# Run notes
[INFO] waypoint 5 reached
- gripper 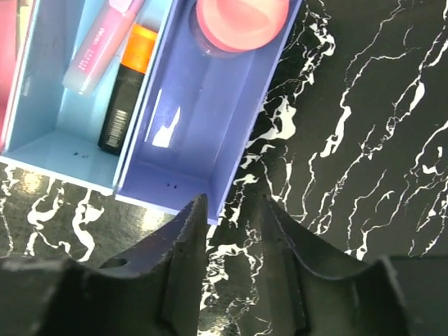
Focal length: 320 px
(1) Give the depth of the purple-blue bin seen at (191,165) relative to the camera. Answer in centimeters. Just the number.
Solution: 29.4
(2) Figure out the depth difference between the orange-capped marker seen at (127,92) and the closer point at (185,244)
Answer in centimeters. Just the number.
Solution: 16.9
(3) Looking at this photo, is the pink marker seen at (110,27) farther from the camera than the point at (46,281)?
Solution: yes
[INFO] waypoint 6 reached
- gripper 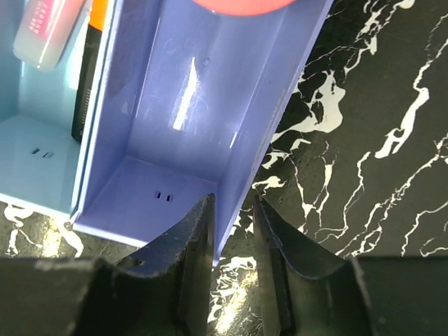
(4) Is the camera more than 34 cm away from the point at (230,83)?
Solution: no
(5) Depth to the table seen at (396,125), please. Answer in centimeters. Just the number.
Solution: 20.4
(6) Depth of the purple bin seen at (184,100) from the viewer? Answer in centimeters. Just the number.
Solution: 20.1
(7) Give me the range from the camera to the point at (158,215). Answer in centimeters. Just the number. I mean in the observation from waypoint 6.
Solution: 17.9
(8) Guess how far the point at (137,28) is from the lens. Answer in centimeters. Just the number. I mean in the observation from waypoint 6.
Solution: 14.7
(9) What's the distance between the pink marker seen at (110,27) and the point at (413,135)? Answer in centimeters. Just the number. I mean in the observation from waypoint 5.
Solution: 28.8
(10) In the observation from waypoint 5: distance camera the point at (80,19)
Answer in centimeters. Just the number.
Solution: 25.0
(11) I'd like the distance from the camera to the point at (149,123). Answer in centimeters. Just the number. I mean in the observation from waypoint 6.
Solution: 20.9
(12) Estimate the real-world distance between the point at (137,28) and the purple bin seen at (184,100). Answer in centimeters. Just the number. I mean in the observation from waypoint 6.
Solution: 6.0
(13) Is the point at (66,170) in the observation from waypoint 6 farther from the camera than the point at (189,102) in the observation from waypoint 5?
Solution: no
